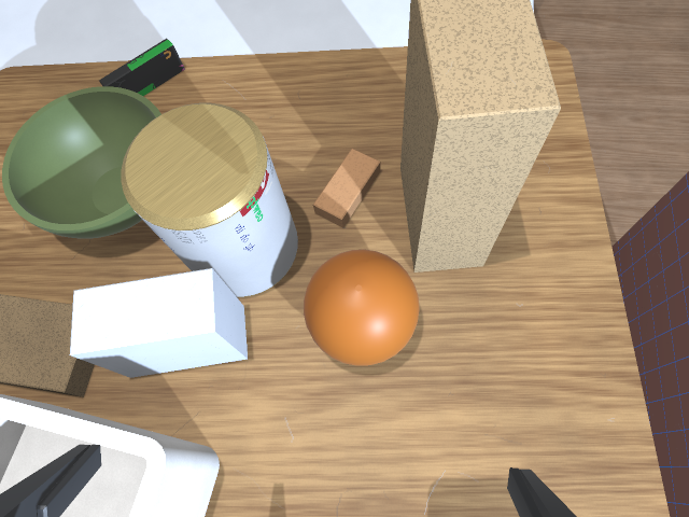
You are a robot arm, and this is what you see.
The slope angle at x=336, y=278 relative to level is 25°.
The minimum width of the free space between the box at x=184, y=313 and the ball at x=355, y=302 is 0.04 m.
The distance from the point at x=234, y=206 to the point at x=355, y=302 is 0.08 m.
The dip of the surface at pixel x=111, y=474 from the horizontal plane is 0°.
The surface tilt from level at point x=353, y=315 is 23°.
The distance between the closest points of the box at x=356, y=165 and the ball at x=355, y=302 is 0.04 m.
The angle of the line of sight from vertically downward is 23°.
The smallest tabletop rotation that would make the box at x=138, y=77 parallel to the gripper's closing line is 42°.
